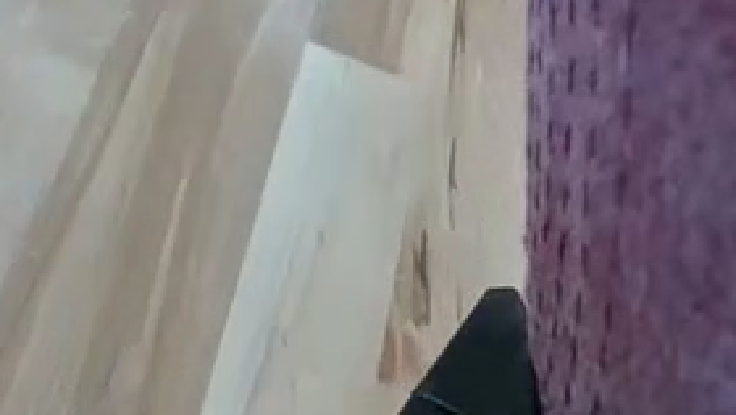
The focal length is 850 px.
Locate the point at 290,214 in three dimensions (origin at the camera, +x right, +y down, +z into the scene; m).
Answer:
(-0.022, 0.002, 0.258)

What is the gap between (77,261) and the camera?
0.230 metres

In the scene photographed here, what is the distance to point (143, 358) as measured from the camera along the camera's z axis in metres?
0.225

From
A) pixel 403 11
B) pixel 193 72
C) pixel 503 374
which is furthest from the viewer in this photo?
pixel 403 11

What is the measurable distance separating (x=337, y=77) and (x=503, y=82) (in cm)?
6.6

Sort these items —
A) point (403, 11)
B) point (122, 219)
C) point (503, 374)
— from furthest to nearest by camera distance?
point (403, 11) → point (122, 219) → point (503, 374)

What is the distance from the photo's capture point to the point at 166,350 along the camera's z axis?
0.749ft

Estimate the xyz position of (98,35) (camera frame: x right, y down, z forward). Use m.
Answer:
(-0.077, -0.050, 0.262)

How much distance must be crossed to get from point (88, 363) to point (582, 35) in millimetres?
186

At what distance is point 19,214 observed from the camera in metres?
0.231

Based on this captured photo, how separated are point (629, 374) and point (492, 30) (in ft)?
0.914

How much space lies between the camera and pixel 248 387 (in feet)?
0.758

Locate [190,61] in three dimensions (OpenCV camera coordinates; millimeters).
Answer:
(-53, -45, 270)

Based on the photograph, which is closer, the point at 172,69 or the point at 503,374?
the point at 503,374

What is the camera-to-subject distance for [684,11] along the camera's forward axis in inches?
1.98

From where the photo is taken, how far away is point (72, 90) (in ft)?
0.823

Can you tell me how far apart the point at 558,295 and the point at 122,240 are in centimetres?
18.5

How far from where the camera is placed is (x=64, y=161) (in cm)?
24.1

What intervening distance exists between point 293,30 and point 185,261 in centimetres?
9.1

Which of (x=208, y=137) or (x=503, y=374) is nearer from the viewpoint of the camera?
(x=503, y=374)

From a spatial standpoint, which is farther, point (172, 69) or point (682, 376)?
point (172, 69)

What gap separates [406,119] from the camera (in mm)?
289

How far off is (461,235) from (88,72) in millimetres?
121
